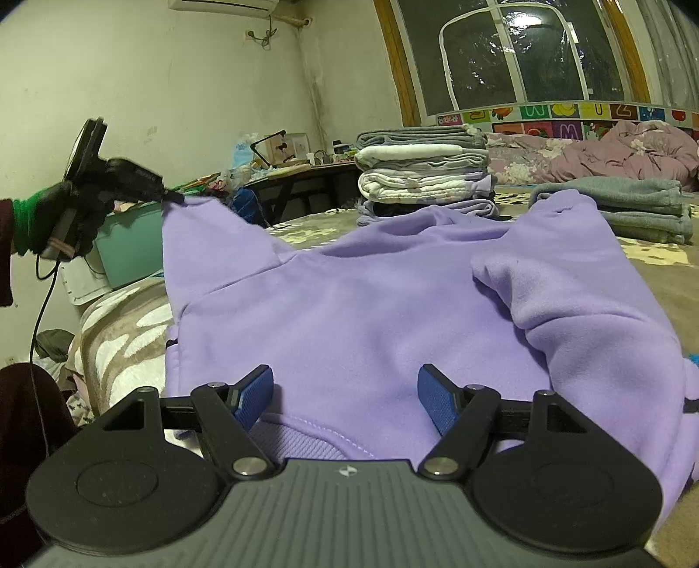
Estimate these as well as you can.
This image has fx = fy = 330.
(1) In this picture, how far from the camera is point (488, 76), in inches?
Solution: 54.0
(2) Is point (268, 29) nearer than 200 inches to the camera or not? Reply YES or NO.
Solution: YES
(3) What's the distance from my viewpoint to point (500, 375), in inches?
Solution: 5.2
